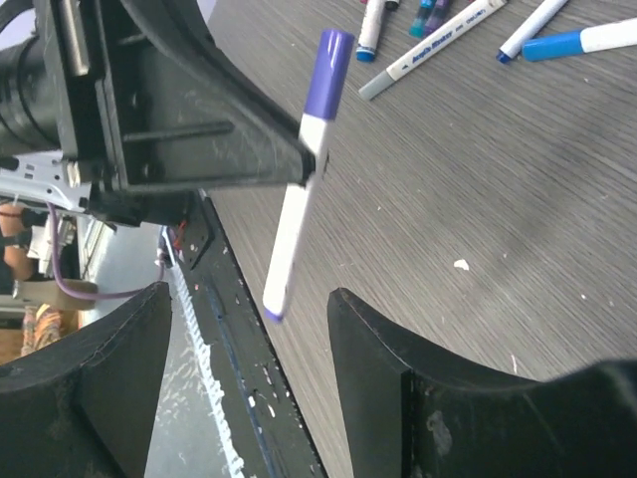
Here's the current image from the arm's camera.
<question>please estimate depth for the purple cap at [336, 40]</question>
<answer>14.9 cm</answer>
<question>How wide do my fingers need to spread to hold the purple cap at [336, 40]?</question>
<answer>1.1 cm</answer>
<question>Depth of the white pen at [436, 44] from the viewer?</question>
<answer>30.4 cm</answer>
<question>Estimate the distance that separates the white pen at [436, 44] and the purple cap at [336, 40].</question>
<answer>19.8 cm</answer>
